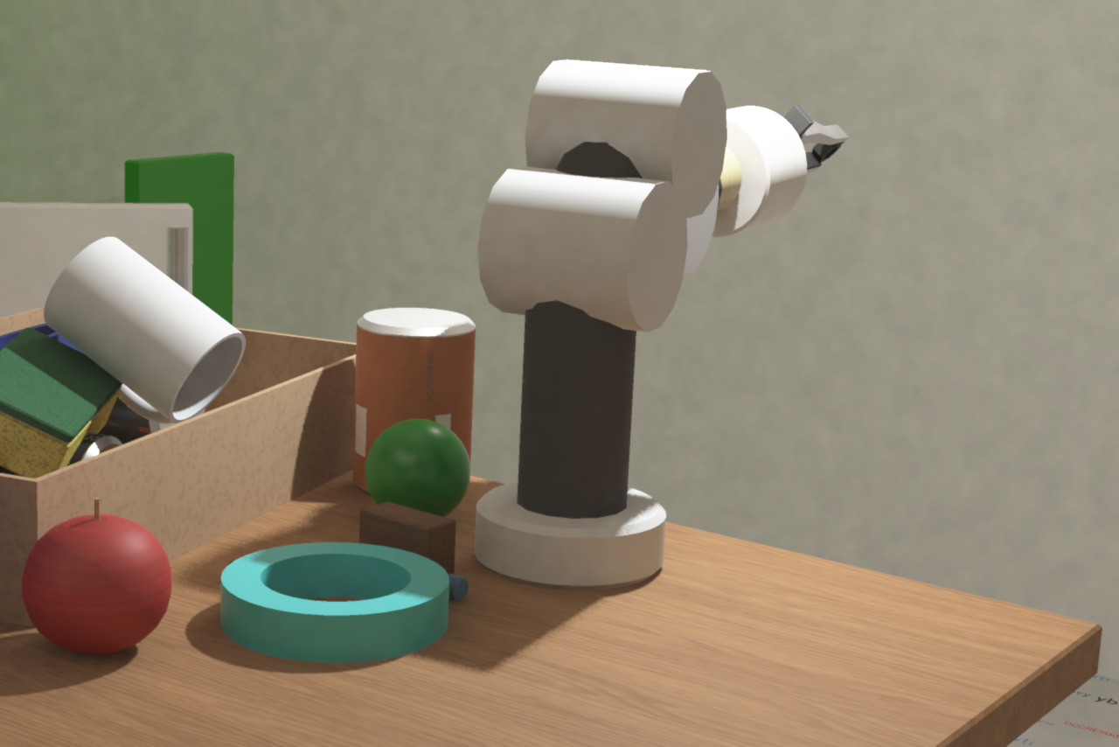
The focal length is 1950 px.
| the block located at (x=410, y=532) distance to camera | 105.5 cm |
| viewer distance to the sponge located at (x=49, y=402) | 108.5 cm |
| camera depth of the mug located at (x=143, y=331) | 111.0 cm |
